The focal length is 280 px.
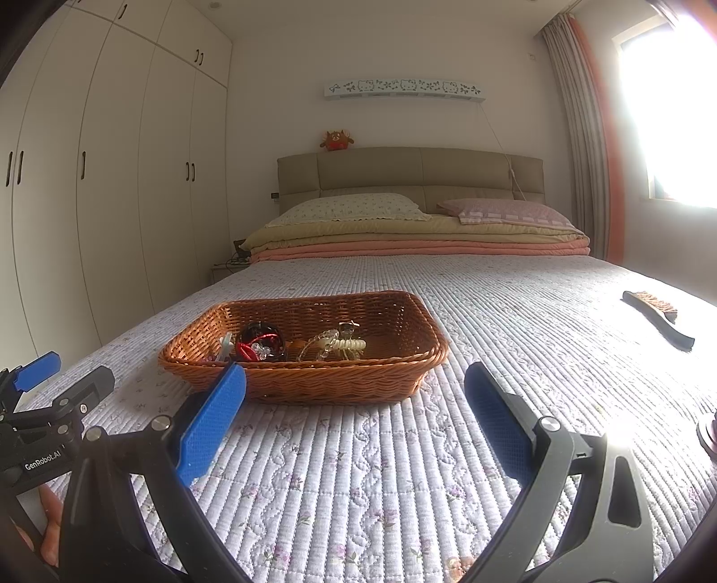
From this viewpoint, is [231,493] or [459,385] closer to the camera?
[231,493]

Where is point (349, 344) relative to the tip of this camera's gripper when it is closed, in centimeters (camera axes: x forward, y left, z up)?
(15.9, 1.0, -2.0)

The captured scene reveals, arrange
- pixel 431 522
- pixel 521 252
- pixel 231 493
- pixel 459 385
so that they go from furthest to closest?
pixel 521 252 > pixel 459 385 > pixel 231 493 > pixel 431 522

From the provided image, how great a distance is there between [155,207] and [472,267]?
1.59 m

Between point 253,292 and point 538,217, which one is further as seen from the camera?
point 538,217

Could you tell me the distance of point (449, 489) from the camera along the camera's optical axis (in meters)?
0.15

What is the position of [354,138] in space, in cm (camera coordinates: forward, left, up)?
(175.5, 2.7, 108.1)

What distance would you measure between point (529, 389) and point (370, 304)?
236mm

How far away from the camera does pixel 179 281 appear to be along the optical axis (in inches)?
55.99

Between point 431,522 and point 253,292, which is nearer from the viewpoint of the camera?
point 431,522

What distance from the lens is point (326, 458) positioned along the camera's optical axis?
187 millimetres

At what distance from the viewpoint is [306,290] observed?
0.68 m

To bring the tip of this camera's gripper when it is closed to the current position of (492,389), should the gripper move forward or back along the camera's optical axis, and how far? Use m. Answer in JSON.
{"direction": "back", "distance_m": 0.050}

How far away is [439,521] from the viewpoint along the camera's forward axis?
123mm

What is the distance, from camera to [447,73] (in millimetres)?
1532

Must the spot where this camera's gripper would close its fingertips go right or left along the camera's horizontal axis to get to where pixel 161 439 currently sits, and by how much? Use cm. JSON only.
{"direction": "left", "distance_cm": 5.5}

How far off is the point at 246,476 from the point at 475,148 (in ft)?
7.05

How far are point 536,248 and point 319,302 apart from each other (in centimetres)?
119.6

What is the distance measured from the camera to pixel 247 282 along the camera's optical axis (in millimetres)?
793

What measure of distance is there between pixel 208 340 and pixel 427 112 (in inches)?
79.76

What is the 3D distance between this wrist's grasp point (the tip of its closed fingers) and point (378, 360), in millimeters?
90

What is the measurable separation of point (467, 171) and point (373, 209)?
87.5 cm

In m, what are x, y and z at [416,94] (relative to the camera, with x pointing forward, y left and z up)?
(1.588, -0.420, 1.413)

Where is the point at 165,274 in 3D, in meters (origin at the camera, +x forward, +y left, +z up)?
(1.292, 1.098, 0.096)

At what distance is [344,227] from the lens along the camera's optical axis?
1182mm

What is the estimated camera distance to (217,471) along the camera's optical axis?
0.540 feet

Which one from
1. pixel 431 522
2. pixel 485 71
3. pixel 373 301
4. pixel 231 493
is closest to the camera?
pixel 431 522
